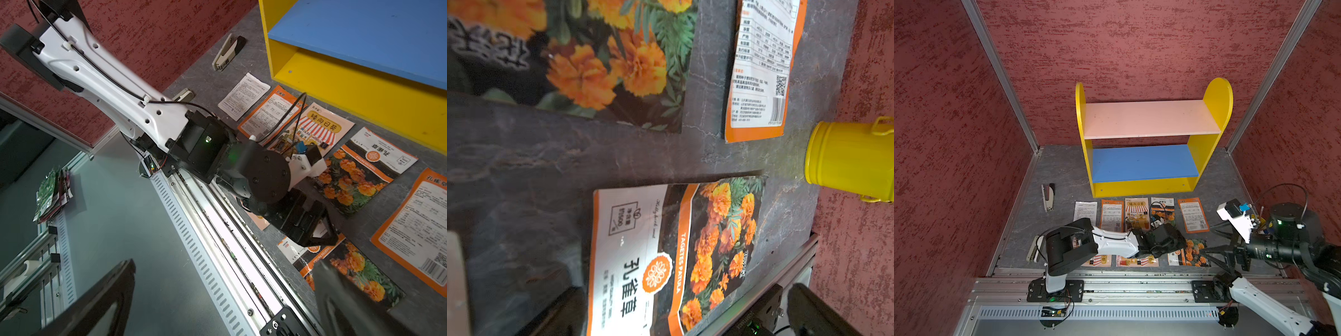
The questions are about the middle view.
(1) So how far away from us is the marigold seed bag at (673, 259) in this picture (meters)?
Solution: 0.147 m.
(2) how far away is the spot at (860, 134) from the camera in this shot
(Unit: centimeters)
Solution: 25.3 cm.
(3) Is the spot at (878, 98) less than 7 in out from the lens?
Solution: No.
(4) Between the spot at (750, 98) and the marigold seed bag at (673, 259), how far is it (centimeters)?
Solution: 13.0 cm.
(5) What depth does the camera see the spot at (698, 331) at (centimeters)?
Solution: 19.0 cm.
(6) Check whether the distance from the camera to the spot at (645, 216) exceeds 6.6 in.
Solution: No.
